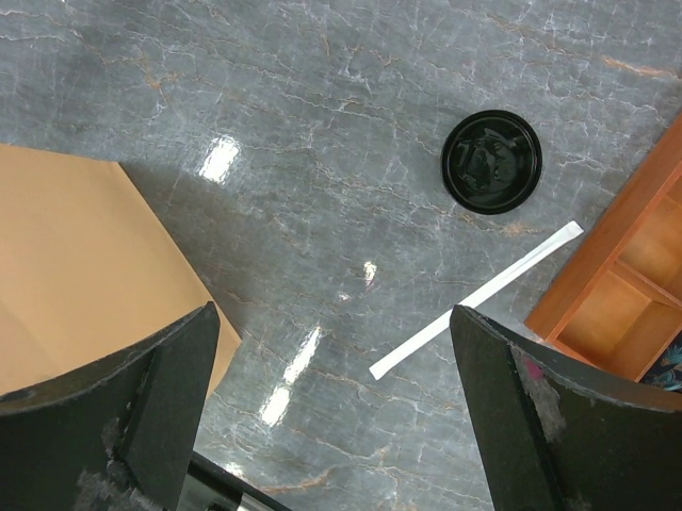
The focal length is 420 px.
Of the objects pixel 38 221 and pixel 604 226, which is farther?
pixel 604 226

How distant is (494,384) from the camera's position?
0.109 meters

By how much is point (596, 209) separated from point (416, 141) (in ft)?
0.593

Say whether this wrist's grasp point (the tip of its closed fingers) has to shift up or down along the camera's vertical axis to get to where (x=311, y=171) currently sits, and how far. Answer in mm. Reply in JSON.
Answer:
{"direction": "up", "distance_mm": 100}

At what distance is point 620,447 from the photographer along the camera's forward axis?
6.1 centimetres

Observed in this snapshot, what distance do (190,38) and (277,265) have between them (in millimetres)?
223

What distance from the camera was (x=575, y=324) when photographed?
39.7cm

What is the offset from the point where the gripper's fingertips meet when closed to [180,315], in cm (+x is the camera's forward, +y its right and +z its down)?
(18.8, -12.7, 2.7)

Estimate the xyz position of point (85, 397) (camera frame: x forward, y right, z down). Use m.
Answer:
(0.072, -0.044, 0.025)

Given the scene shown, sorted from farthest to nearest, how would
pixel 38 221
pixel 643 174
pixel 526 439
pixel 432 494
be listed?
pixel 432 494 → pixel 643 174 → pixel 38 221 → pixel 526 439

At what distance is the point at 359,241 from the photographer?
39.8 cm

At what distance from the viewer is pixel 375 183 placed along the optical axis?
15.35 inches

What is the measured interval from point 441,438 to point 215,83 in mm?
410

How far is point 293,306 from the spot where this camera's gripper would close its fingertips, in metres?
0.264

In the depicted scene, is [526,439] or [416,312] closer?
[526,439]

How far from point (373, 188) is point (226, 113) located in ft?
0.504

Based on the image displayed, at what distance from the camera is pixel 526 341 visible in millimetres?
107

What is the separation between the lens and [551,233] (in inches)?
15.39

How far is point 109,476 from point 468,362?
10.0 cm

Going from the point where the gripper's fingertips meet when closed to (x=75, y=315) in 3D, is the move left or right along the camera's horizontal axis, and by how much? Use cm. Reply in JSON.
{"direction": "left", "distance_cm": 14.3}

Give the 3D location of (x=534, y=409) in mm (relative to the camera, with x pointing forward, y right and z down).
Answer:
(87, 41, 32)

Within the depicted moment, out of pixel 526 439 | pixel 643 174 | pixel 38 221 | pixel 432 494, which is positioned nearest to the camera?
pixel 526 439

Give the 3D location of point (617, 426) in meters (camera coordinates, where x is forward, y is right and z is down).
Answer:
(0.061, 0.041, 0.025)

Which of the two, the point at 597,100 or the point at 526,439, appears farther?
the point at 597,100

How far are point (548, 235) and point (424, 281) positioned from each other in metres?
0.124

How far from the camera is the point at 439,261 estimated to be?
15.66 inches

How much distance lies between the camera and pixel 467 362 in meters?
0.132
